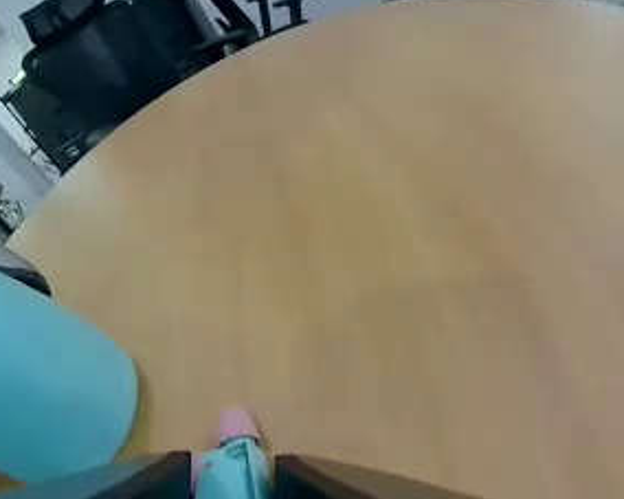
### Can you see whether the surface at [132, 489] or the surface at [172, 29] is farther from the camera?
the surface at [172, 29]

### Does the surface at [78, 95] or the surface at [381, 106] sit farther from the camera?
the surface at [78, 95]

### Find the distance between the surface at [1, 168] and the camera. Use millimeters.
about 1786 mm

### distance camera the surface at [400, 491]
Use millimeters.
about 70 mm

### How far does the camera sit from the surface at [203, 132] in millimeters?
about 344 mm

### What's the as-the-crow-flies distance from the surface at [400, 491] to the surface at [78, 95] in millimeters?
about 1637 mm

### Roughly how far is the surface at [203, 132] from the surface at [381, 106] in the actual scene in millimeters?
about 186 mm

